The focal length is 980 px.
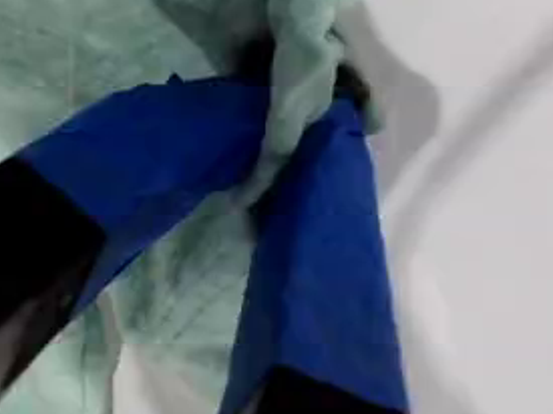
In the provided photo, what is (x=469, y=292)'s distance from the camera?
0.631ft

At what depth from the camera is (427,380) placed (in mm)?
208

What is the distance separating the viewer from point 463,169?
0.585 ft

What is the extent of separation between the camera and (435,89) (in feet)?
0.56

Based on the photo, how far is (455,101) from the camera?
171 mm

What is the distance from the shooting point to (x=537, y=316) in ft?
0.63

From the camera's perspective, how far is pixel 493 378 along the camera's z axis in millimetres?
202

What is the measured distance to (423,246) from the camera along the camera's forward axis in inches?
7.48
